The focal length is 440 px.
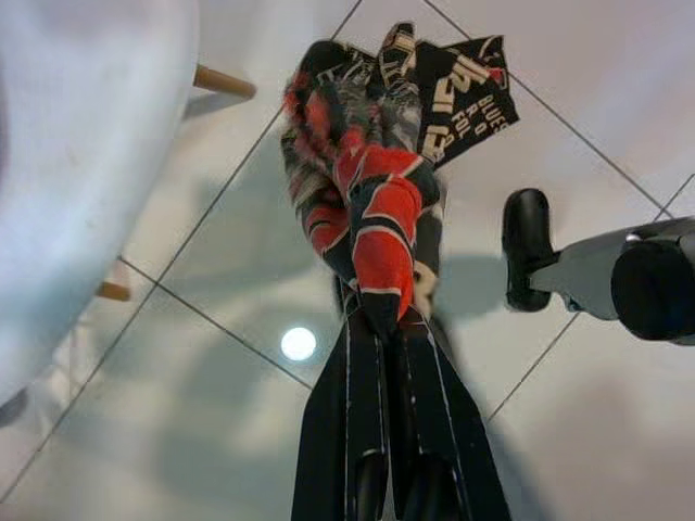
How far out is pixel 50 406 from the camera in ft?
2.435

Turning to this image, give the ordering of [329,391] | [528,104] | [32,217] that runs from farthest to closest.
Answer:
[528,104], [32,217], [329,391]

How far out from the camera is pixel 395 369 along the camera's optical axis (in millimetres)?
82

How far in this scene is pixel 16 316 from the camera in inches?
13.24

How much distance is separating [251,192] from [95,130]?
1.228 ft

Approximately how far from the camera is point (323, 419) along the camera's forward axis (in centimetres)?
7.3

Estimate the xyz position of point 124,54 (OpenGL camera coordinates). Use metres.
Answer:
(-0.159, 0.143, -0.310)

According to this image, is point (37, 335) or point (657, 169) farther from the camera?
point (657, 169)

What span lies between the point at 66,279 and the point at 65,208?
57 mm

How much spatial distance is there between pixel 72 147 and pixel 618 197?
71.9cm

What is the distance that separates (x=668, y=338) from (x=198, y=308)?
617mm

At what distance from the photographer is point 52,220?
327 millimetres

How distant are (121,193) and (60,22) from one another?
120mm

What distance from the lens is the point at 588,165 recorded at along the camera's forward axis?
2.238 ft

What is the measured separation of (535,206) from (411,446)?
656 millimetres

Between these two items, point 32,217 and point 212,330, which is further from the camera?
point 212,330

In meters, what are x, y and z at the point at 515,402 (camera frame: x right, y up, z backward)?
(0.263, -0.230, -0.712)

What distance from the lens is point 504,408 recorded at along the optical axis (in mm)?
710

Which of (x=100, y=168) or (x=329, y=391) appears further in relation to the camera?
(x=100, y=168)

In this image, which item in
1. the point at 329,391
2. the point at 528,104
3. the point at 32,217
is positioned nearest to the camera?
the point at 329,391

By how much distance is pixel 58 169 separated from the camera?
32.1 centimetres

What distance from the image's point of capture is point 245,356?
2.409 ft

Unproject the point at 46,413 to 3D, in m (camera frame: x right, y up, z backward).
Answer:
(-0.514, -0.260, -0.744)
